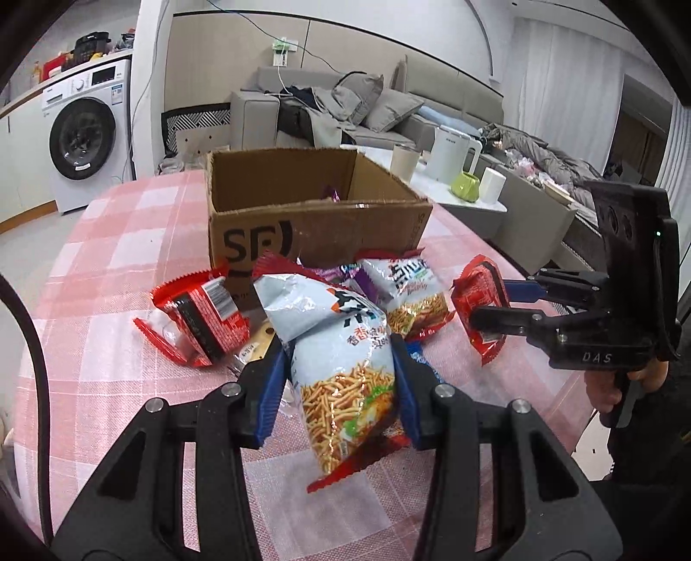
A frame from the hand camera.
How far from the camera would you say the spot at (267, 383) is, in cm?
8.3 centimetres

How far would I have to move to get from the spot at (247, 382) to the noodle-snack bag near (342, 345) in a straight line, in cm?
4.0 centimetres

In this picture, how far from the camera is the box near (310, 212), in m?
0.230 metres

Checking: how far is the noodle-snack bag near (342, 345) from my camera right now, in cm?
10.3 centimetres

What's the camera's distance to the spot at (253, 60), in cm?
172.4 centimetres

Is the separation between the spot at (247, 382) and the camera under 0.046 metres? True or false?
false

